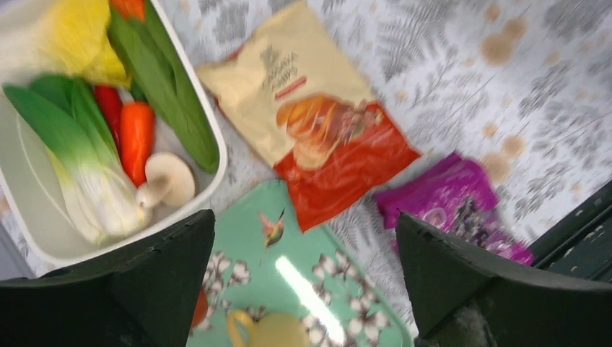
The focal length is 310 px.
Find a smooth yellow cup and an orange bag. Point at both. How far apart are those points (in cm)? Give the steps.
Smooth yellow cup: at (279, 332), depth ~ 41.5 cm
Orange bag: at (298, 103), depth ~ 41.8 cm
Offset across the image ~ 30.9 cm
Depth offset = 41.8 - 41.5 = 0.3 cm
Total distance = sqrt(offset across the image**2 + depth offset**2) = sqrt(30.9**2 + 0.3**2) = 30.9 cm
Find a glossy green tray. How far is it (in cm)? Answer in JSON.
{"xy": [298, 277], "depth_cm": 42.4}
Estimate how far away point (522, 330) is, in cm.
6.1
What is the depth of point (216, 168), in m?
0.420
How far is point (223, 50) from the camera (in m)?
0.466
